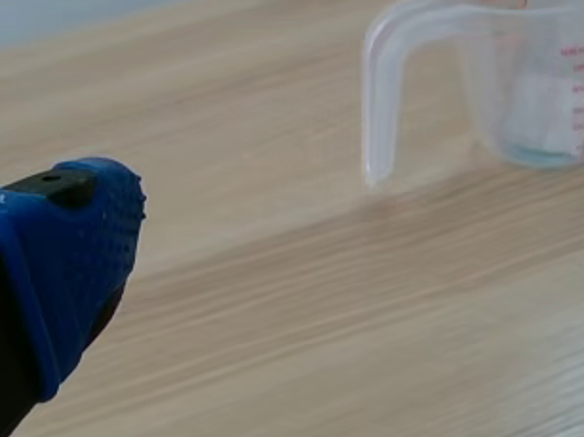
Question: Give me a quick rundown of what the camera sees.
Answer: A light wood-grain surface fills most of the view. A clear plastic measuring cup with red markings sits at the top right, partly cut off by the frame. A blue and black gripper finger comes in from the left edge.

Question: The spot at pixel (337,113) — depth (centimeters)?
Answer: around 43.8 cm

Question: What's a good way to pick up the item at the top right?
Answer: Grip it by the handle with light force and keep it upright in case there's liquid inside.

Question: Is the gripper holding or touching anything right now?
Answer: No, the visible finger isn't touching anything.

